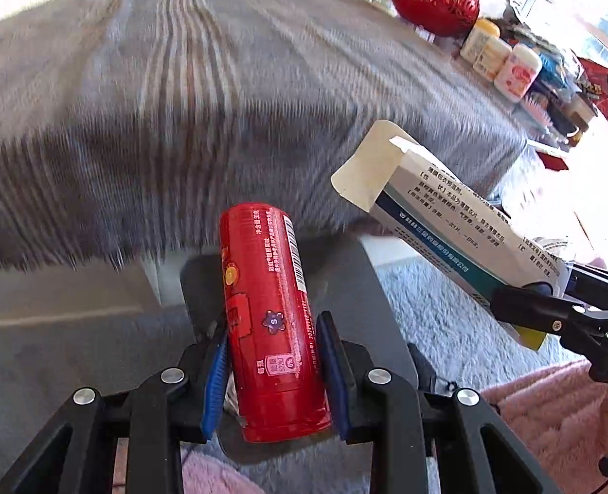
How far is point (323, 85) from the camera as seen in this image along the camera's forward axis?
183 mm

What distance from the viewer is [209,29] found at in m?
0.201

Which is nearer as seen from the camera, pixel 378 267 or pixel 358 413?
pixel 358 413

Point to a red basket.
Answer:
(438, 5)

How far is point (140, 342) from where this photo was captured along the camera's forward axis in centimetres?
40.5

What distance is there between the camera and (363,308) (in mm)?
287

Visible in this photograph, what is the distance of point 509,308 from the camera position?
0.406 ft

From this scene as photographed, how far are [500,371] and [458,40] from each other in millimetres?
768

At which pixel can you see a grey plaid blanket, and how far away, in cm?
(180, 92), 14.2 cm

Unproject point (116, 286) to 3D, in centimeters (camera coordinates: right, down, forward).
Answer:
(-25.7, 5.5, 35.2)

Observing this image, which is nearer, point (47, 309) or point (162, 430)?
point (162, 430)

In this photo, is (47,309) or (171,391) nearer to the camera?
(171,391)

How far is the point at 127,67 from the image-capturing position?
0.479ft

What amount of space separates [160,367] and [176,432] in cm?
41.3

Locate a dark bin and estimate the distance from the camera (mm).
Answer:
[355, 282], 299 mm

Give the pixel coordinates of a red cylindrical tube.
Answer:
(272, 316)

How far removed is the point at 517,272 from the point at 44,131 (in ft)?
0.851

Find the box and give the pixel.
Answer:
[462,223]

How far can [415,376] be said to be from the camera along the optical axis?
261mm

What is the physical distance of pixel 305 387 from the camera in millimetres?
90

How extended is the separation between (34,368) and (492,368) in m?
0.921

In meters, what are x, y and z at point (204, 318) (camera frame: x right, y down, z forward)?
(-0.084, 0.060, 0.238)
